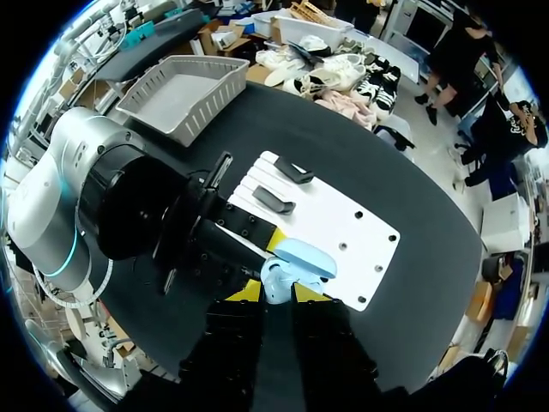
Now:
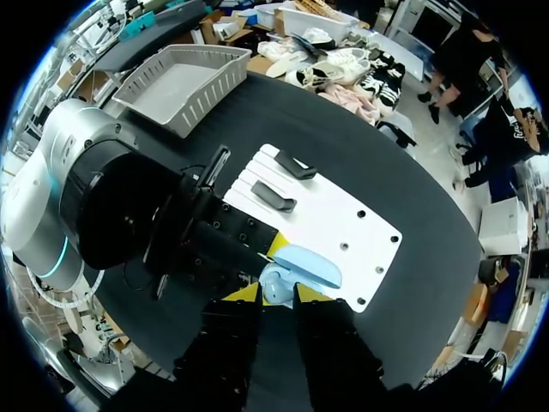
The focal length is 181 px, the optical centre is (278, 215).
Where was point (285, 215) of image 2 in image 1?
[284, 218]
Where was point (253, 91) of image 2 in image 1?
[252, 100]
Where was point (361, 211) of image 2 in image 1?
[358, 212]
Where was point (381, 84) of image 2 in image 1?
[377, 88]
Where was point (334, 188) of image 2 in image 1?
[332, 191]
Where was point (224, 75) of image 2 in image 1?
[224, 85]
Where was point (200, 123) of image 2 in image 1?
[202, 132]
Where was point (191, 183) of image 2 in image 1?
[198, 185]
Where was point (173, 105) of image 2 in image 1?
[176, 114]
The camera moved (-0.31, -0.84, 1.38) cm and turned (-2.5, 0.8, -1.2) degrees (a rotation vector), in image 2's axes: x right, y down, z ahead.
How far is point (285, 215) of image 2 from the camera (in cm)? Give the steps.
In image 1: (284, 218)
Lens distortion: small
With the camera's turn undone = (284, 218) rotated by (2.5, -0.8, 1.2) degrees = (281, 210)
Parallax in y = 210 - 215 = -5 px, too small to triangulate
Depth by eye ≈ 27.7 cm
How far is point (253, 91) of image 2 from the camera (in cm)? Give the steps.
In image 1: (252, 100)
Lens distortion: too large to triangulate
Depth by eye ≈ 32.9 cm
